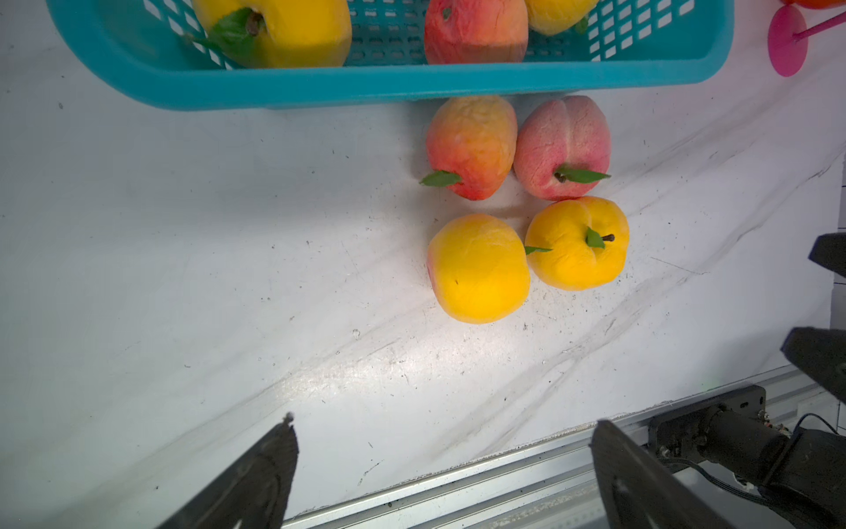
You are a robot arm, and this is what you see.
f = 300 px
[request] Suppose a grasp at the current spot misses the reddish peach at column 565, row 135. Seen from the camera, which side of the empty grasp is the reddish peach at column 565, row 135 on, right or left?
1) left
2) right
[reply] 2
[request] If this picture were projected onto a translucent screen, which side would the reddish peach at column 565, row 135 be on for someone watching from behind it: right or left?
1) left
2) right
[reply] 1
